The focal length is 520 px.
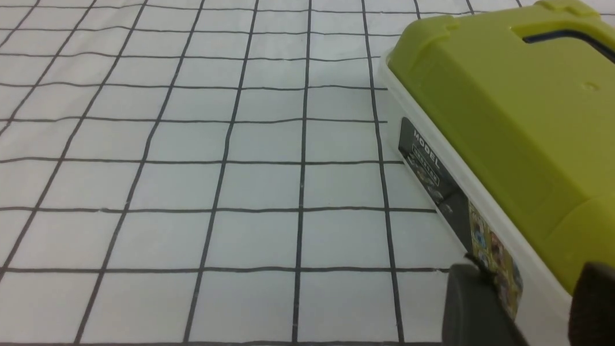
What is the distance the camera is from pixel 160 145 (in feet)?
1.221

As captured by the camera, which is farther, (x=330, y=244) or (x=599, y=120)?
(x=330, y=244)

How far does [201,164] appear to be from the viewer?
35.9 cm

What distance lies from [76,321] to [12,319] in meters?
0.033

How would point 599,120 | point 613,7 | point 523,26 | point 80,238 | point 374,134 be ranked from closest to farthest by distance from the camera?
point 599,120 → point 523,26 → point 80,238 → point 374,134 → point 613,7

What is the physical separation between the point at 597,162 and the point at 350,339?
0.483 feet

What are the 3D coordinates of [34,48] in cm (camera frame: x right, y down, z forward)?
(-23.7, -10.8, 46.2)

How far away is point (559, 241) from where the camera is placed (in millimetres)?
178

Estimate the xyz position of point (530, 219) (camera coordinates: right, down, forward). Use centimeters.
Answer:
(8.2, 1.7, 19.0)

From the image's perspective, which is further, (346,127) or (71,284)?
(346,127)

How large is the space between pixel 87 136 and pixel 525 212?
0.305m

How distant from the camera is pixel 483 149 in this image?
21.3 centimetres

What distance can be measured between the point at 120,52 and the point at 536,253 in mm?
390

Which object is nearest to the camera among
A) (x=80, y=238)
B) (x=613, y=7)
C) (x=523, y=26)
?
(x=523, y=26)

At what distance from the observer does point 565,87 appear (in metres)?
0.216

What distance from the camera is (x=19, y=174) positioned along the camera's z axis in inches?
13.81

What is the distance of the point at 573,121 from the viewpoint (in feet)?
0.654

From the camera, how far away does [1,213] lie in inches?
12.86

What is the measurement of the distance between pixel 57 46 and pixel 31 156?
0.145 metres

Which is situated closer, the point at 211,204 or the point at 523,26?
the point at 523,26

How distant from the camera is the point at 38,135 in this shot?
14.90 inches

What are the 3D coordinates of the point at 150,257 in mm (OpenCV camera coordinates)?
(-90, 48, 303)

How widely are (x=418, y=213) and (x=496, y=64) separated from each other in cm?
12.4
